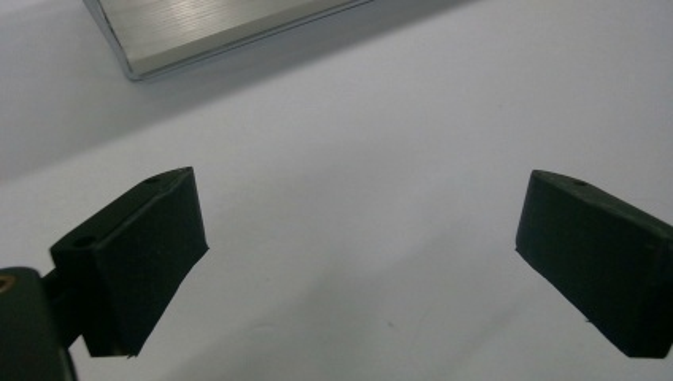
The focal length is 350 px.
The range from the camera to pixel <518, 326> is 5 in.
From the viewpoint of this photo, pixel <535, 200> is 4 in away.
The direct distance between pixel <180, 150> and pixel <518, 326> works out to 7 in.
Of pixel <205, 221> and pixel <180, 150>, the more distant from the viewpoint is pixel <180, 150>.
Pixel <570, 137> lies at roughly 7 in from the camera.
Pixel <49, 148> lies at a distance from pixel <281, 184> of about 5 in.
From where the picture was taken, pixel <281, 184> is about 7 in away.
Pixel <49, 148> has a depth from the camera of 7 in.
